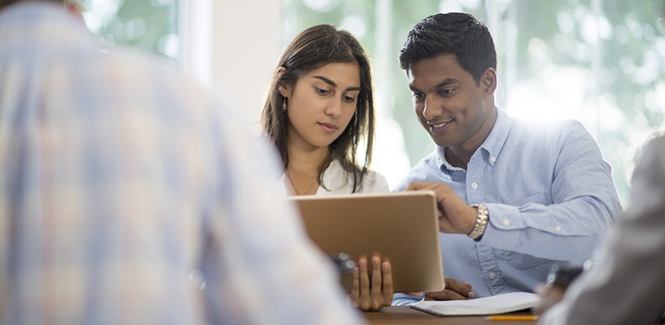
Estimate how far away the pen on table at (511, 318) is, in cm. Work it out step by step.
Edge pixels: (485, 317), (538, 317)
Real size ≈ 7.6 cm
Size in pixels = 538 - 485 = 53 px
Focal length ≈ 1630 px
Distance from the camera = focal length × real size / size in pixels = 1630 × 7.6 / 53 = 233.7 cm
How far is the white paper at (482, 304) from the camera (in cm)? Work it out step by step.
Edge pixels: (412, 308), (538, 296)
Real size ≈ 19.0 cm
Size in pixels = √((538 - 412)² + (308 - 296)²) = 127 px
Distance from the camera = focal length × real size / size in pixels = 1630 × 19.0 / 127 = 243.9 cm
